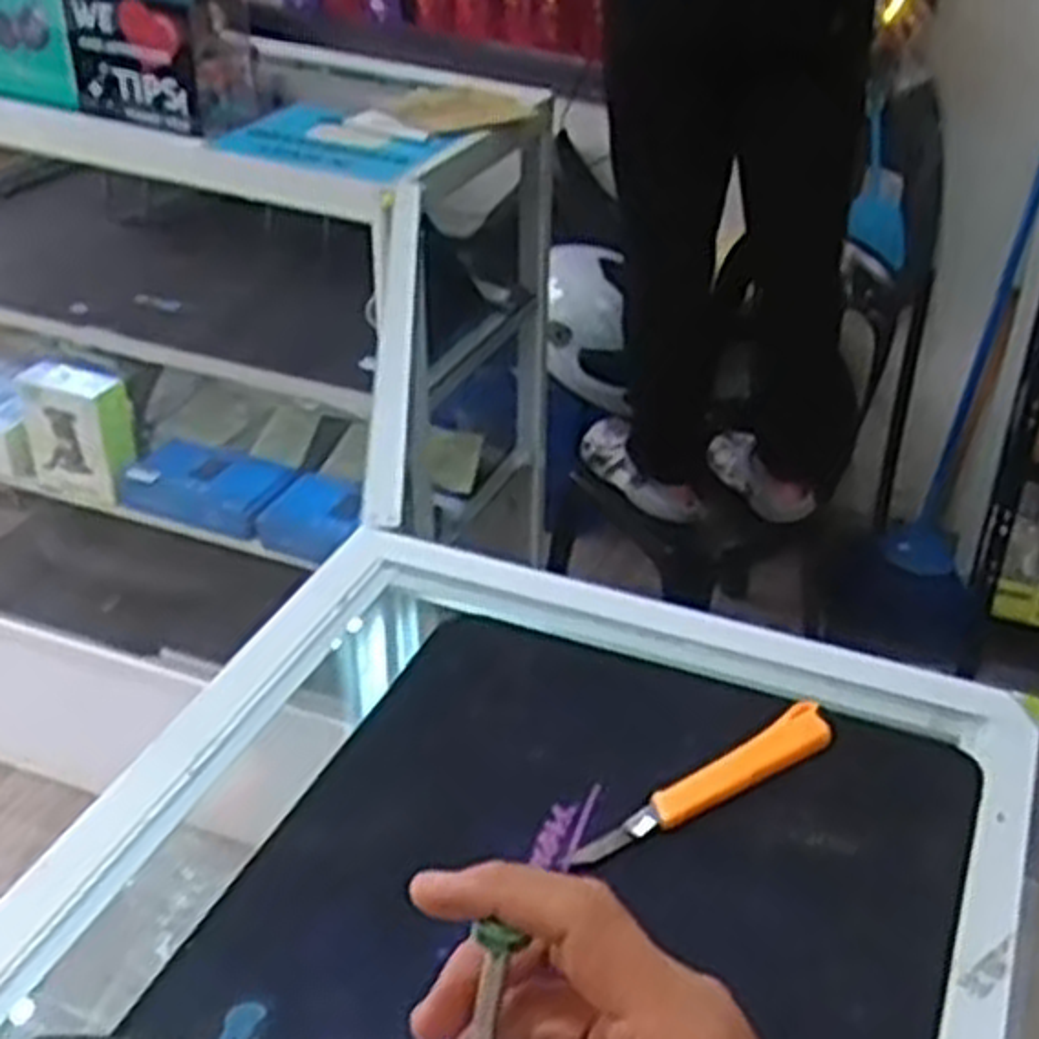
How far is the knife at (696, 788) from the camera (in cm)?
58.4
